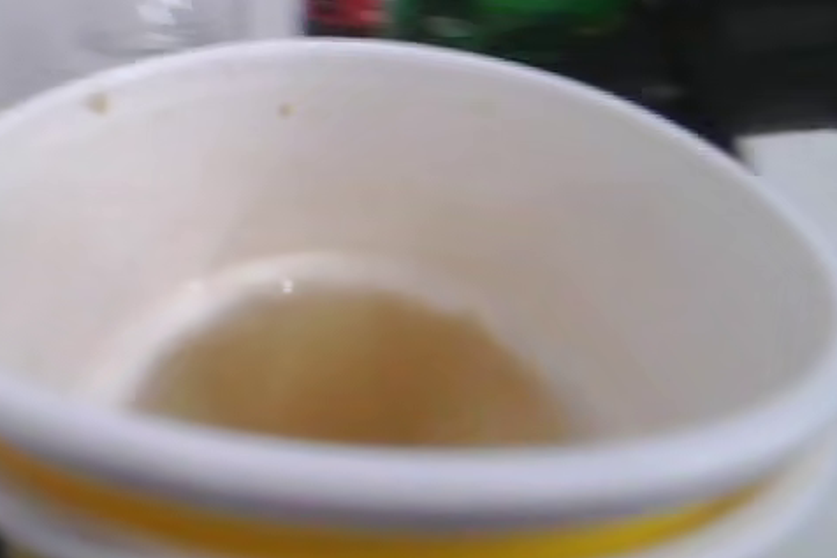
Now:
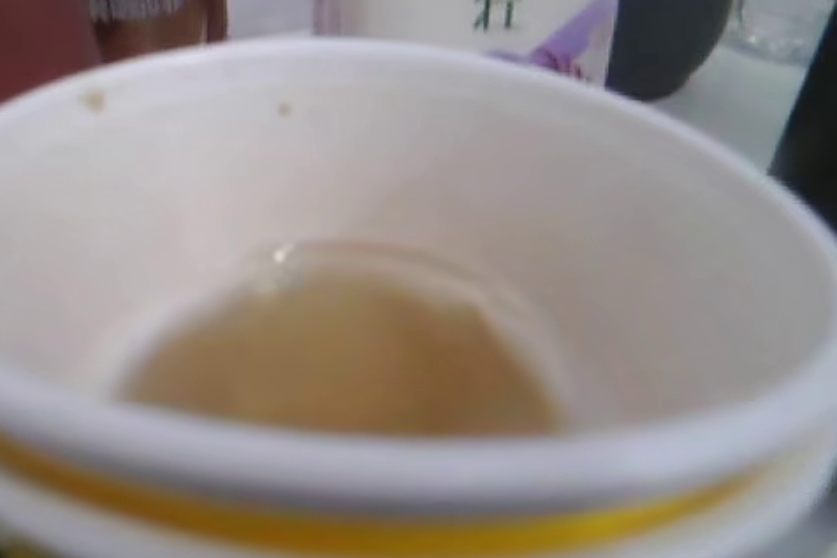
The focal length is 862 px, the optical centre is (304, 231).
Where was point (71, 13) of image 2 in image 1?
out of view
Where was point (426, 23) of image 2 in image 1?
out of view
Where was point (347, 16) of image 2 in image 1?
out of view
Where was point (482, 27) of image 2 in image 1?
out of view
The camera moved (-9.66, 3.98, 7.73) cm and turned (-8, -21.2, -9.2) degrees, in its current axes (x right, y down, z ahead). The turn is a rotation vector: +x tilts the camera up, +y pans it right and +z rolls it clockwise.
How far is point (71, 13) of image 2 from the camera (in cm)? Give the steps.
Match in image 1: out of view, so can't triangulate
Estimated depth ≈ 14.0 cm
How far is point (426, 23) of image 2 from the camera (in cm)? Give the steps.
Match in image 1: out of view, so can't triangulate
Estimated depth ≈ 15.6 cm
